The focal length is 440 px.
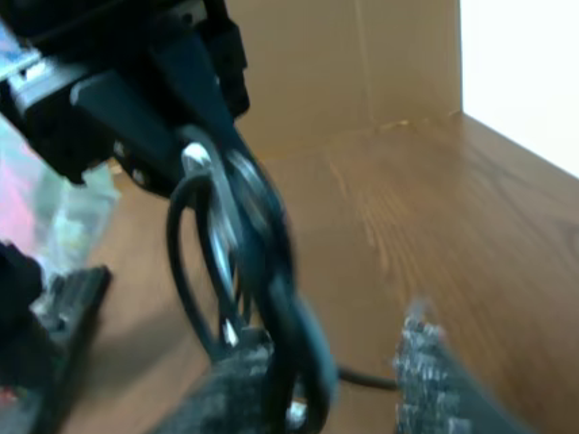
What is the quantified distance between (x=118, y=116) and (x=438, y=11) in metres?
0.895

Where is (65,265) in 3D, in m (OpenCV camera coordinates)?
(-0.526, 0.115, 1.085)

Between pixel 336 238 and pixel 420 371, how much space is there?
571 mm

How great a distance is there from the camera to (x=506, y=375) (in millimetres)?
387

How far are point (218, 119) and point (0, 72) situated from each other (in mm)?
83

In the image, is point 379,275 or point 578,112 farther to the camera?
point 578,112

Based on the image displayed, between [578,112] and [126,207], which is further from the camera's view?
[126,207]

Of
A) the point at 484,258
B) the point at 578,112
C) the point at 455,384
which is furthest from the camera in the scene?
the point at 578,112

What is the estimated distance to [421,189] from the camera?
2.338ft

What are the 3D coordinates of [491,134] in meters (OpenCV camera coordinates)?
(0.408, -0.166, 0.848)

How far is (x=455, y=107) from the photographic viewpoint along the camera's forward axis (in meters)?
0.982

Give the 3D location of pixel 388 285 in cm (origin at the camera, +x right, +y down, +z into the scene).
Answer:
(12.2, 8.4, 52.8)

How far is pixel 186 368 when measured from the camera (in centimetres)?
48.7

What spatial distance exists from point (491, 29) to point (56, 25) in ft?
2.754

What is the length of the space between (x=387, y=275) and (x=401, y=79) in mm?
562

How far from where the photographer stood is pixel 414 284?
52.0cm

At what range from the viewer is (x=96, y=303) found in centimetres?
62.0

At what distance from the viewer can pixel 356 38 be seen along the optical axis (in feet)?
2.943

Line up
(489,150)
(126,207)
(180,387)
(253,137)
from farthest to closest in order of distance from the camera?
1. (253,137)
2. (126,207)
3. (489,150)
4. (180,387)

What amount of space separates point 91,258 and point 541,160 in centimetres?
77.5

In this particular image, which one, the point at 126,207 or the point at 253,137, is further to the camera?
the point at 253,137

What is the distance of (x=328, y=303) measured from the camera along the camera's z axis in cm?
52.6

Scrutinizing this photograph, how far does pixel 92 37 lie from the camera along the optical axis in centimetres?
17.0
